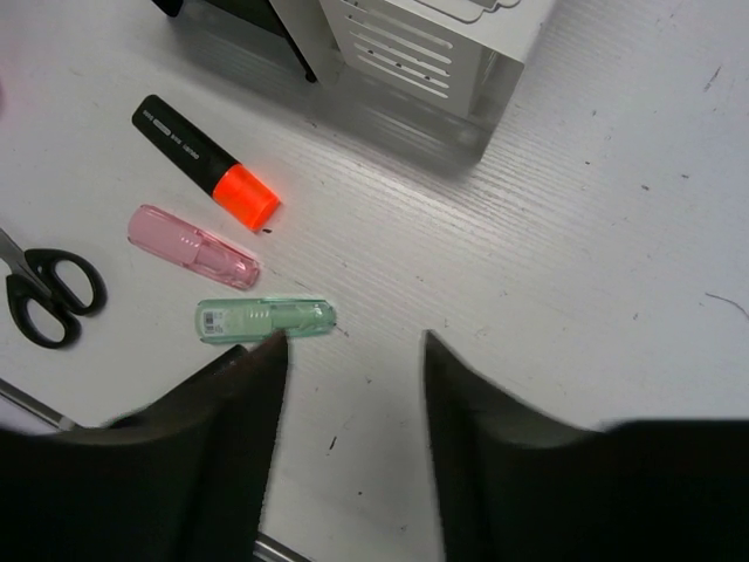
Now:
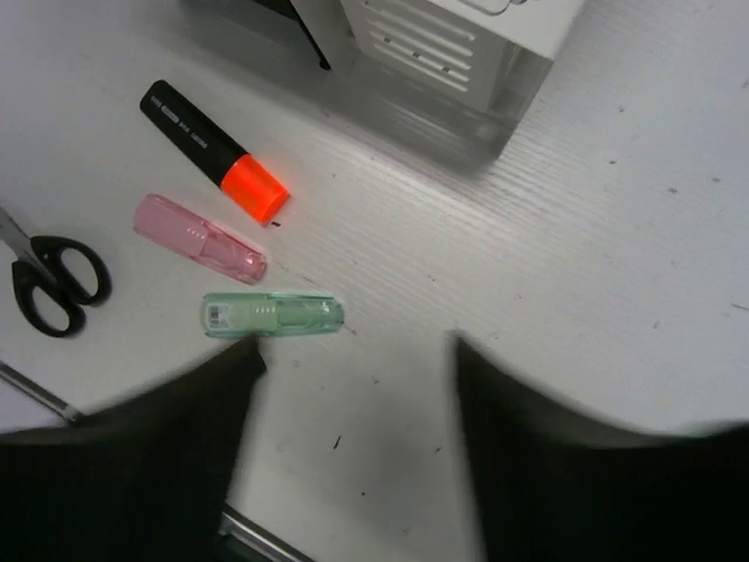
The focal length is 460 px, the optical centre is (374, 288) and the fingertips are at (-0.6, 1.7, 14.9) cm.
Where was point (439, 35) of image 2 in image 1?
[419, 45]
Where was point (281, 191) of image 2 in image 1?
[271, 198]
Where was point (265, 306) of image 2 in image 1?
[258, 310]
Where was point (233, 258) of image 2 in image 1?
[226, 265]
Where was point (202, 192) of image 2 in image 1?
[194, 202]
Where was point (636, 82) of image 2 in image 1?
[605, 87]
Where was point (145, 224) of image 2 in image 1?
[139, 234]
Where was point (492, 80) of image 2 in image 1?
[470, 87]
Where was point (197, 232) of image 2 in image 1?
[190, 241]
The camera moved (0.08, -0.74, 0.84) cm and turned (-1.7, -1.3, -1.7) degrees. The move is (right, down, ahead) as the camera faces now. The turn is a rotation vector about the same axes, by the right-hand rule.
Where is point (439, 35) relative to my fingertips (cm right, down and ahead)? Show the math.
In image 1: (419, 45)
Lens distortion: small
With the camera's turn undone = (419, 45) rotated by (1.7, 1.3, 1.7) degrees = (438, 28)
Parallax in y = 28 − 35 = -7 px, too small to triangulate
Depth ≈ 17.1 cm
Right of the camera = (x − centre x) × depth ÷ focal length = (439 − 374) × 17.1 ÷ 460 = 2.4 cm
Down from the camera = (y − centre y) × depth ÷ focal length = (35 − 288) × 17.1 ÷ 460 = -9.4 cm
From the fingertips = (right, down, depth) − fingertips = (2.4, -9.4, 17.1) − (-0.6, 1.7, 14.9) = (3.0, -11.1, 2.2) cm
Would closing now pinch that exact spot? no
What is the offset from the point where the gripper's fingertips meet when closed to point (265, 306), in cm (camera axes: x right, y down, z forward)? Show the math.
In image 1: (258, 310)
Lens distortion: small
With the camera's turn undone = (258, 310) rotated by (1.7, 1.3, 1.7) degrees = (269, 293)
Parallax in y = 293 − 306 = -13 px
Pixels from centre = 293 − 288 = 5 px
Depth = (focal length × move down − pixels from centre × move ahead) ÷ parallax = (460 × (-0.74) − 5 × 0.84) ÷ (-13) = (-340.4 − 4.2) ÷ (-13) = -344.6 ÷ (-13) = 26.5 cm
Right of the camera = (x − centre x) × depth ÷ focal length = (265 − 374) × 26.5 ÷ 460 = -6.3 cm
Down from the camera = (y − centre y) × depth ÷ focal length = (306 − 288) × 26.5 ÷ 460 = 1.0 cm
From the fingertips = (right, down, depth) − fingertips = (-6.3, 1.0, 26.5) − (-0.6, 1.7, 14.9) = (-5.7, -0.7, 11.6) cm
Would closing now pinch that exact spot? no
